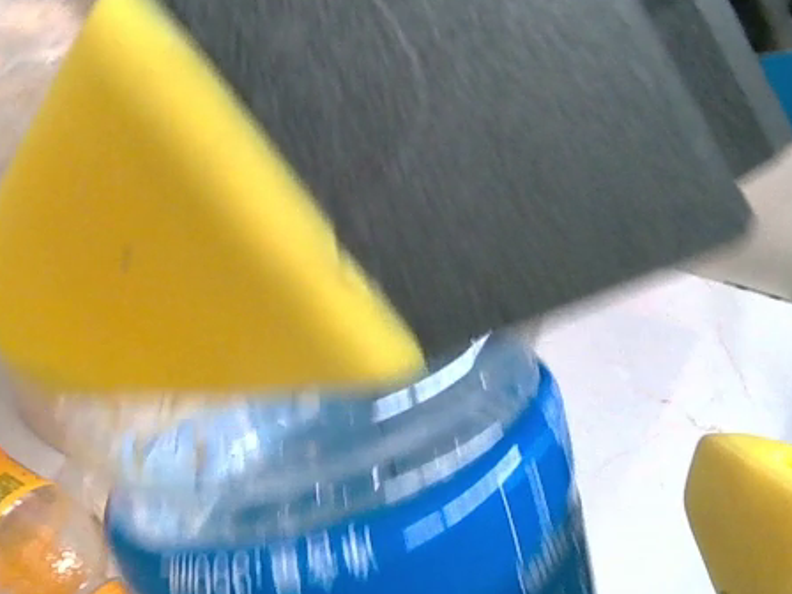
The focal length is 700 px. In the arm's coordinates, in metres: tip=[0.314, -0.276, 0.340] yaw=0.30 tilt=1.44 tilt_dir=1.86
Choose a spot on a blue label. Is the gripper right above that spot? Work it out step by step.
Blue label: at (478, 557)
Where the gripper would land: (339, 471)
Error right in the image: about 0.017 m
Error up in the image: about -0.014 m
Image right, in the arm's axes = (cos(yaw), sin(yaw)) = (cos(0.30), sin(0.30)) = (0.955, 0.296)
Image up, in the arm's axes = (-sin(yaw), cos(yaw)) = (-0.296, 0.955)
Move = error right * image right + error up * image up = 0.017 * (0.955, 0.296) + (-0.014) * (-0.296, 0.955) = (0.020, -0.008) m
New position = tip + move = (0.314, -0.276) + (0.020, -0.008) = (0.334, -0.284) m
Length of the move = sqrt(0.020^2 + (-0.008)^2) = 0.022 m
Lined up (within 0.02 m)? 0.022 >= 0.02, so no
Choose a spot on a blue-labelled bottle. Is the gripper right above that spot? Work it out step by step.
Blue-labelled bottle: at (411, 513)
Where the gripper would land: (339, 471)
Error right in the image: about 0.008 m
Error up in the image: about -0.011 m
Image right, in the arm's axes = (cos(yaw), sin(yaw)) = (cos(0.30), sin(0.30)) = (0.955, 0.296)
Image up, in the arm's axes = (-sin(yaw), cos(yaw)) = (-0.296, 0.955)
Move = error right * image right + error up * image up = 0.008 * (0.955, 0.296) + (-0.011) * (-0.296, 0.955) = (0.011, -0.008) m
New position = tip + move = (0.314, -0.276) + (0.011, -0.008) = (0.325, -0.284) m
Length of the move = sqrt(0.011^2 + (-0.008)^2) = 0.014 m
Lined up (within 0.02 m)? 0.014 < 0.02, so yes
